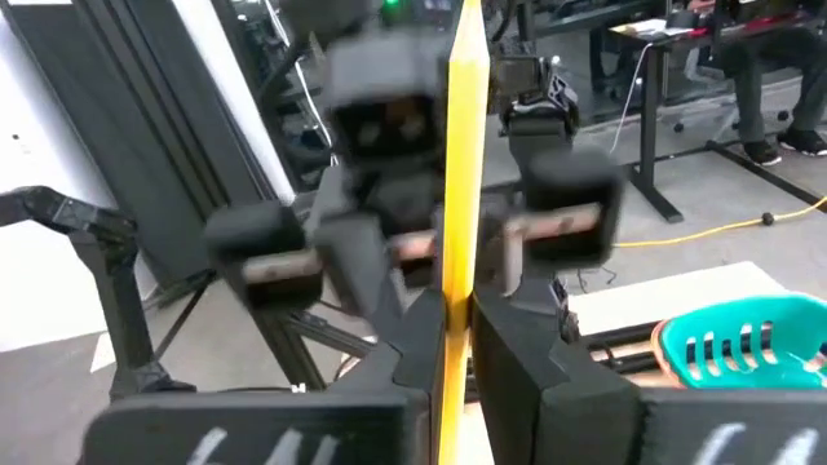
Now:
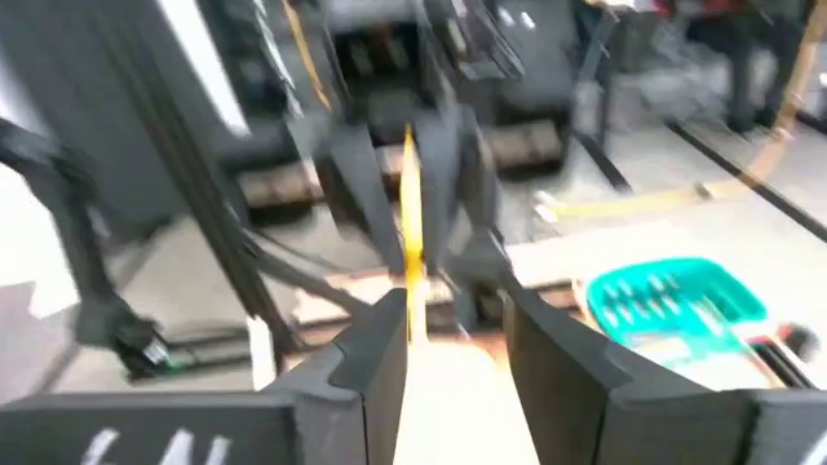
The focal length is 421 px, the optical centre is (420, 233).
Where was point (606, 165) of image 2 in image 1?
[654, 196]
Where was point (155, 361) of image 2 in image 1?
hidden
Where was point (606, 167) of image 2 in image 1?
[654, 197]
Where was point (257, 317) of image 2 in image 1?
[297, 380]
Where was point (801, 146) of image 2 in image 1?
out of view
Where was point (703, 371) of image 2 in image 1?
hidden
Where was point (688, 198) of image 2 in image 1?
[747, 224]
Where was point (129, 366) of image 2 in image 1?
hidden
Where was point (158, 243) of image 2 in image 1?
[205, 300]
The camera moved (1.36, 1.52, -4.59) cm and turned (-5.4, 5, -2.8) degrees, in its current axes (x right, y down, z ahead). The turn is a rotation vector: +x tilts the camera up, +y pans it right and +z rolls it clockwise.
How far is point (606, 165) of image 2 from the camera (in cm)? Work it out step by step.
Same point in image 1: (654, 196)
Lens distortion: small
With the camera's turn undone = (654, 196) rotated by (5.4, -5, 2.8) degrees = (613, 168)
Shift in x = 613 - 606 = 7 px, too small to triangulate
Depth by eye ≈ 258.2 cm
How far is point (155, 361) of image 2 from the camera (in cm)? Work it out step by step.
Same point in image 1: hidden, so can't triangulate
Depth by eye ≈ 72.7 cm
